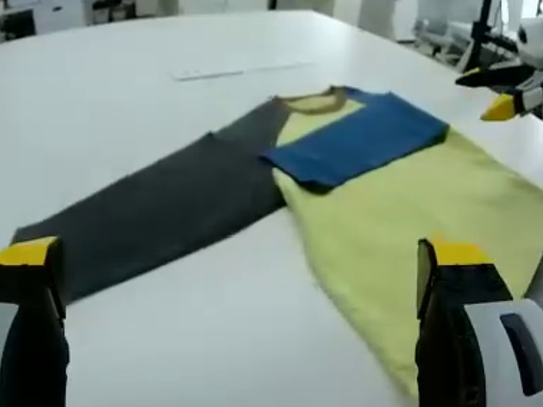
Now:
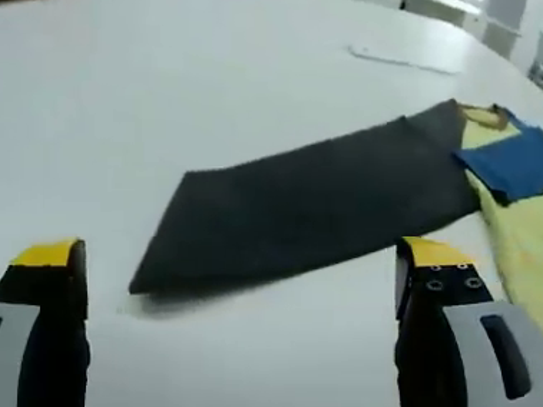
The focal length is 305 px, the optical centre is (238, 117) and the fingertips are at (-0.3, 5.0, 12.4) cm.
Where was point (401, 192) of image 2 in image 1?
[197, 210]
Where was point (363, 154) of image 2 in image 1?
[160, 181]
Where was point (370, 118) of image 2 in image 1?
[183, 139]
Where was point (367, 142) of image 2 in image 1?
[165, 169]
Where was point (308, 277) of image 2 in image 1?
[107, 300]
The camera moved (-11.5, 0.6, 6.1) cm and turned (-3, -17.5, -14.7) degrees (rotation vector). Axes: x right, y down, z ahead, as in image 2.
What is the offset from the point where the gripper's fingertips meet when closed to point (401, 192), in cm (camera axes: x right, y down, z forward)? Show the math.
In image 1: (197, 210)
Lens distortion: too large to triangulate
Depth by eye ≈ 23.1 cm
Right of the camera ≈ 14.1 cm
Down from the camera ≈ 6.5 cm
From the fingertips = (right, down, depth) - fingertips = (14.1, 6.5, 23.1) - (-0.3, 5.0, 12.4) = (14.4, 1.5, 10.7) cm
Between the fingers? no
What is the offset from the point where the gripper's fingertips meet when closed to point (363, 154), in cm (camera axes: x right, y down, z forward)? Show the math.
In image 1: (160, 181)
Lens distortion: too large to triangulate
Depth by eye ≈ 27.1 cm
Right of the camera ≈ 11.8 cm
Down from the camera ≈ 3.4 cm
From the fingertips = (right, down, depth) - fingertips = (11.8, 3.4, 27.1) - (-0.3, 5.0, 12.4) = (12.1, -1.6, 14.7) cm
Between the fingers? no
